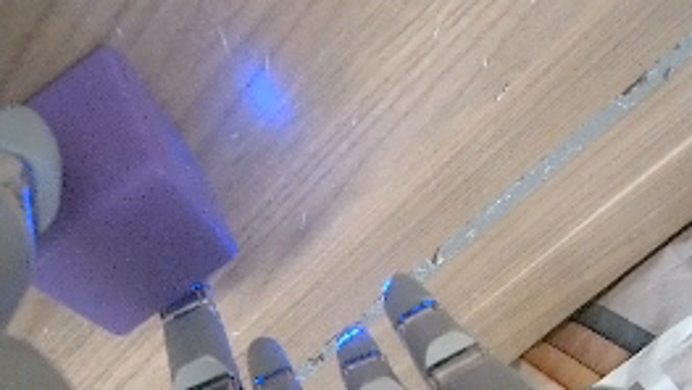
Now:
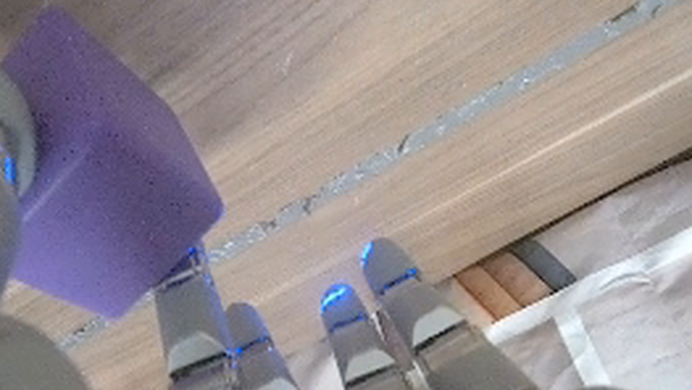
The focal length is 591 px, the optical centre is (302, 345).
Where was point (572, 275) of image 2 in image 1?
[648, 333]
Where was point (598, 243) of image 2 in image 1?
[668, 295]
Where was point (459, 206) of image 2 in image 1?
[509, 295]
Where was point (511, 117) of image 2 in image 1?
[542, 203]
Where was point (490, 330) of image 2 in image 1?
out of view
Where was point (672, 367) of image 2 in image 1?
out of view
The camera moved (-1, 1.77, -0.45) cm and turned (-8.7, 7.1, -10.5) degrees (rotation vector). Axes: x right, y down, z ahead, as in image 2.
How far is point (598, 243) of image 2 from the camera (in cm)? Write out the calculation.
Same point in image 1: (668, 295)
Lens distortion: small, but non-square pixels can throw off triangulation
Depth by eye ~ 48.5 cm
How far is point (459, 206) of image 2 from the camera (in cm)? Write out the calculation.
Same point in image 1: (509, 295)
Lens distortion: small, but non-square pixels can throw off triangulation
Depth by eye ~ 40.7 cm
